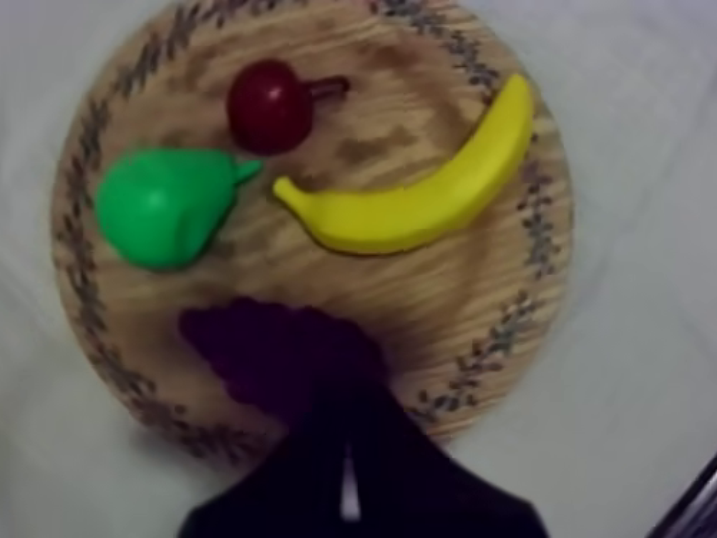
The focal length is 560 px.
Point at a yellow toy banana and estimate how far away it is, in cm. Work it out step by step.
Location: (382, 221)
Edge pixels: (309, 230), (532, 132)
Size in pixels = sqrt((532 - 309)^2 + (230 - 132)^2) = 244 px
Actual size: about 13.4 cm
Depth = focal length * actual size / size in pixels = 560 * 13.4 / 244 = 30.8 cm
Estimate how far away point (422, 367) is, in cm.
31.5
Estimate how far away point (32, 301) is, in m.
0.345
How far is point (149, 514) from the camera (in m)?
0.338
